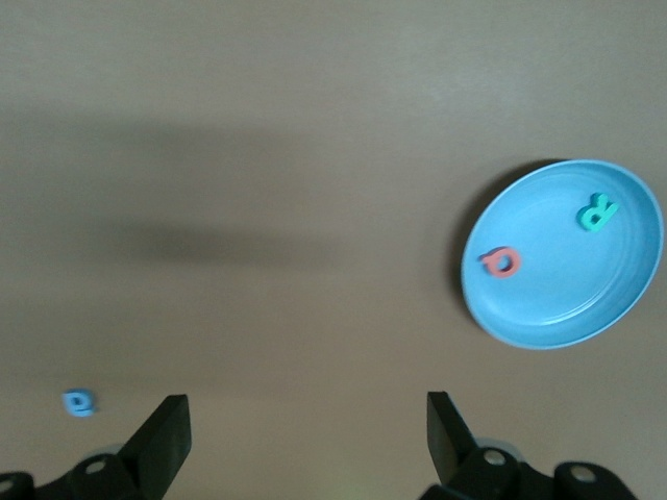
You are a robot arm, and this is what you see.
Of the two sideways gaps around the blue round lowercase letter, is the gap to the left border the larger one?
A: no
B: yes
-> A
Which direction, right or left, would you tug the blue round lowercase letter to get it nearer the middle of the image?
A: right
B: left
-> A
